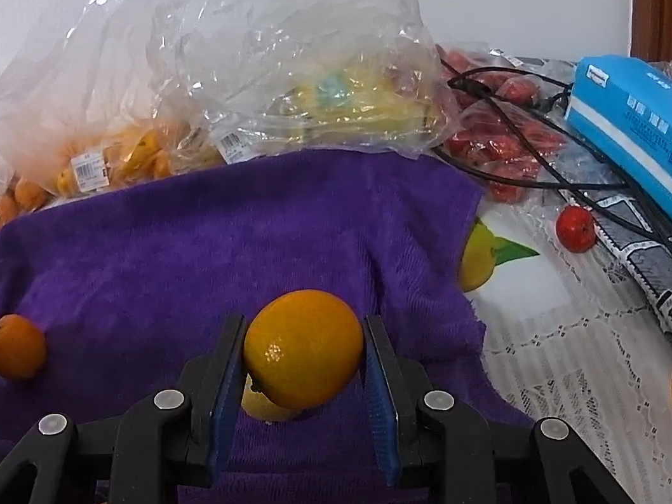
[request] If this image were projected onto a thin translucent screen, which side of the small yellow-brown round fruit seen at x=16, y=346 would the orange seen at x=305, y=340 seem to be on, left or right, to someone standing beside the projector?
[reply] right
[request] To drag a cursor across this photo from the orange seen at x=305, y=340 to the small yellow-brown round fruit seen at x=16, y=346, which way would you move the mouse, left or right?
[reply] left
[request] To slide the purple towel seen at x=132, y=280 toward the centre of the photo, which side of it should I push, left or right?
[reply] left
